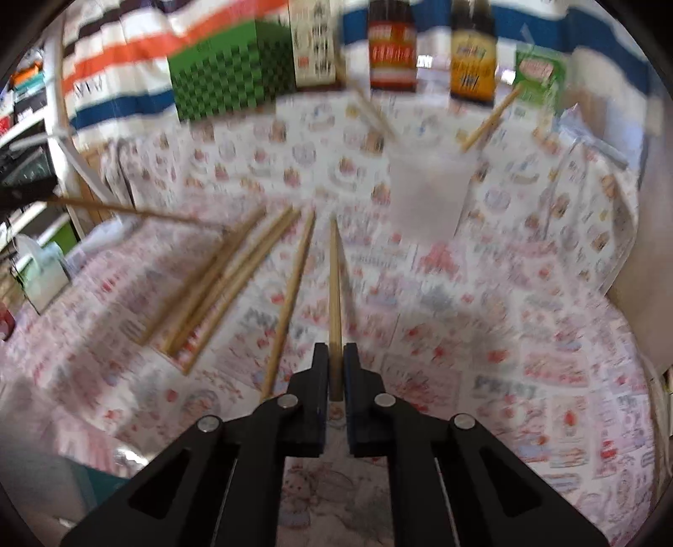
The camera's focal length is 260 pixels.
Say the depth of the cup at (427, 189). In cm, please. about 21.3 cm
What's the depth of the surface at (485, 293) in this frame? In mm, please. about 201 mm
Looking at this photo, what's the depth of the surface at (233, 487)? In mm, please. about 42 mm
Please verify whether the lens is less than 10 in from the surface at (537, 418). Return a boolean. true
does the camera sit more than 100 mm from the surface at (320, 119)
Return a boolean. true
